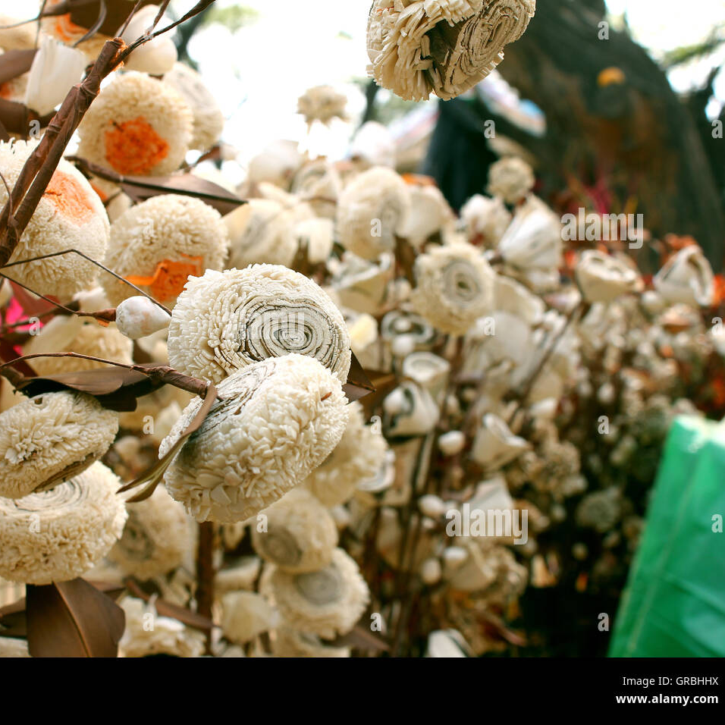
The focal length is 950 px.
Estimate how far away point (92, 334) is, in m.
0.484
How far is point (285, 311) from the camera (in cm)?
33.9
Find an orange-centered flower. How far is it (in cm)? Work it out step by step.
Position in the image: (170, 277)
Edge pixels: (133, 283), (201, 263)
Size in the image = sqrt((201 - 133)^2 + (283 - 263)^2) = 71 px
Actual size: about 3.2 cm
Depth = focal length * actual size / size in the image = 950 * 3.2 / 71 = 42.8 cm
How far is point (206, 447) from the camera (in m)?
0.308
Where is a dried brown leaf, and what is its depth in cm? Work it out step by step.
Position in the image: (72, 620)
Edge pixels: (26, 613), (124, 629)
Size in the image = sqrt((124 - 26)^2 + (629 - 613)^2) = 99 px
Actual size: about 4.5 cm
Depth = focal length * actual size / size in the image = 950 * 4.5 / 99 = 43.2 cm
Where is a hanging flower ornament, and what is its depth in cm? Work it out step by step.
Position in the image: (255, 439)
Edge pixels: (177, 500), (332, 376)
Size in the image = sqrt((332 - 177)^2 + (500 - 376)^2) = 198 px
Actual size: about 6.4 cm
Depth = focal length * actual size / size in the image = 950 * 6.4 / 198 = 30.7 cm
